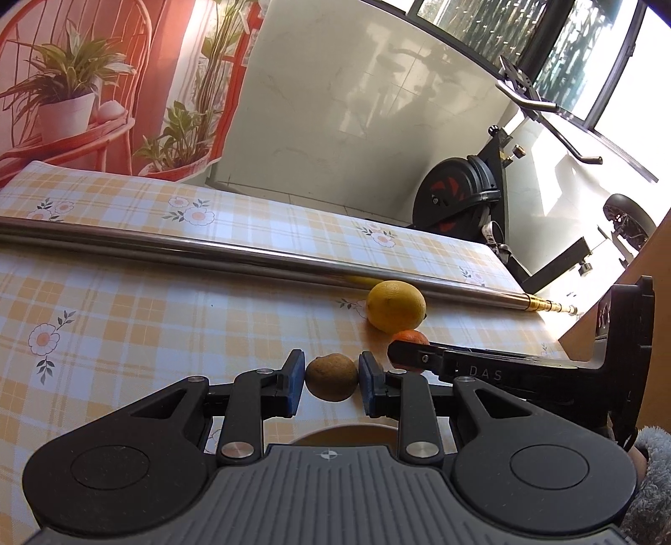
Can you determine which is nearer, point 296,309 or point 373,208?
point 296,309

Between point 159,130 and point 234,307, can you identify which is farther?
point 159,130

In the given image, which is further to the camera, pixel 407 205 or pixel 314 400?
pixel 407 205

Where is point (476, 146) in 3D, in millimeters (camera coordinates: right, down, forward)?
(805, -748, 1457)

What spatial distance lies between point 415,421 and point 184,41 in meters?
0.89

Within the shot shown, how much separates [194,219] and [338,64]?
1.12 metres

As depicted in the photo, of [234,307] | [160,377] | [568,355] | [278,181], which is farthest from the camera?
[278,181]

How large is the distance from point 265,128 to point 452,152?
962mm

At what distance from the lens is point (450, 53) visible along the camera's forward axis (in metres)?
1.08

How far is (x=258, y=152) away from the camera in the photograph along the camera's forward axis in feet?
4.15

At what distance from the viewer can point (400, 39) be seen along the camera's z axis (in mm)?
1018

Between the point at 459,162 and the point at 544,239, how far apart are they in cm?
49.9

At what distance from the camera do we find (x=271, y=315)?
28.6 cm

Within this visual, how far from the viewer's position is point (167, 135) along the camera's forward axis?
0.74 metres

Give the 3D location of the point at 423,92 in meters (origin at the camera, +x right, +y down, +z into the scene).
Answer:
(0.442, -0.897, 1.217)

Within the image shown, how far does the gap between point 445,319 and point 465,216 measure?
92.7 centimetres

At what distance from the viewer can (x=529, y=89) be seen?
912 millimetres

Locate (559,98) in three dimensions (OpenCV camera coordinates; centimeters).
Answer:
(117.3, -94.5, 105.5)

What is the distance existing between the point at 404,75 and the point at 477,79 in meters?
0.42

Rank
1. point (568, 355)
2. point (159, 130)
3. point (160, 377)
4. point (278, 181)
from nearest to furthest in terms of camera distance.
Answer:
point (160, 377)
point (568, 355)
point (159, 130)
point (278, 181)

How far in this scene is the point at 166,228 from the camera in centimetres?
31.3

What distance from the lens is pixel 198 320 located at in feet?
0.82

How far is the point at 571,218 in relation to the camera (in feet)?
3.12
